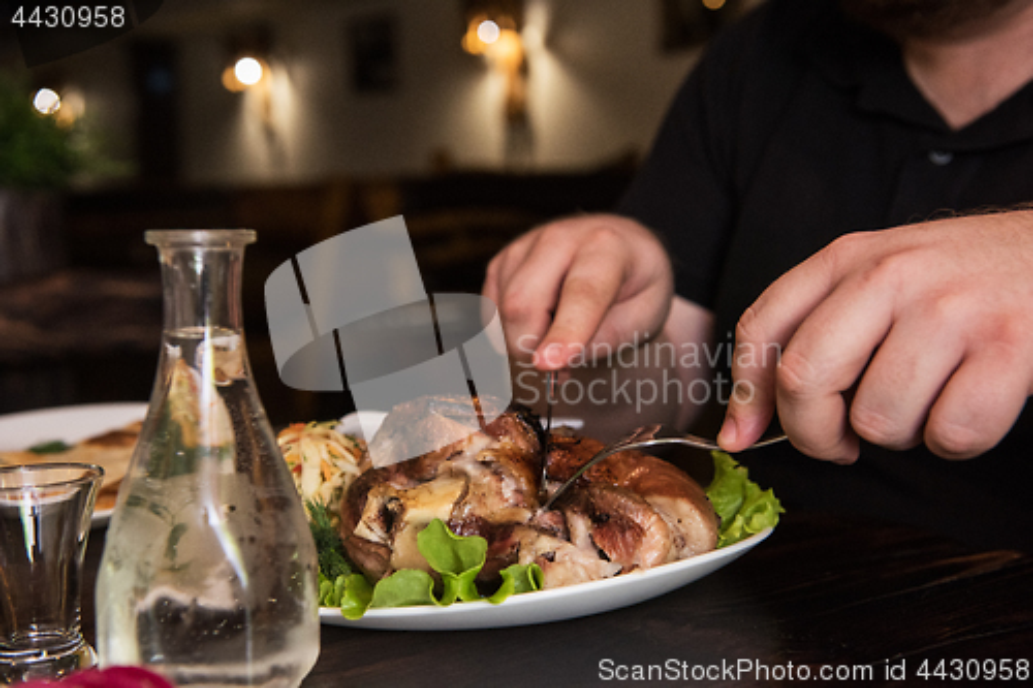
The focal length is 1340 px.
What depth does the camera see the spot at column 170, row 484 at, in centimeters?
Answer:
I'd say 63.7 cm.
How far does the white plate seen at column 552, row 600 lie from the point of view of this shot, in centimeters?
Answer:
72.0 cm or so.
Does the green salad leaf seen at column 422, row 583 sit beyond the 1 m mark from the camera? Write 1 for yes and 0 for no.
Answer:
0
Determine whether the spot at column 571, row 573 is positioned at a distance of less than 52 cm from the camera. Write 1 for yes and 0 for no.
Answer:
0
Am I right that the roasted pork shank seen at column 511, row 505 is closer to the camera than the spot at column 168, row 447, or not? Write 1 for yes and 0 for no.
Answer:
0
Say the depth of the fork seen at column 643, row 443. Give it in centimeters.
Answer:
Roughly 79.1 cm.
